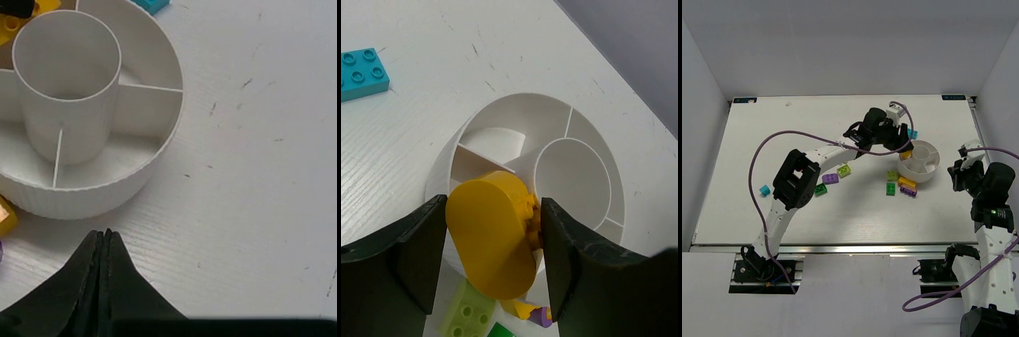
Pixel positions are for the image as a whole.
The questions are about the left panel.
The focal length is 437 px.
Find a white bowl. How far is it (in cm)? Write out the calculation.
Position in the image: (89, 194)
Edges: (28, 22), (124, 201)
Apparent size = sqrt((124 - 28)^2 + (201 - 22)^2) = 203 px
Actual size: about 12.4 cm
Distance from the camera = focal length * actual size / apparent size = 437 * 12.4 / 203 = 26.7 cm
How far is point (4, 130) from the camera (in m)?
0.315
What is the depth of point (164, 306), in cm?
8.7
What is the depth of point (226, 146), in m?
0.374
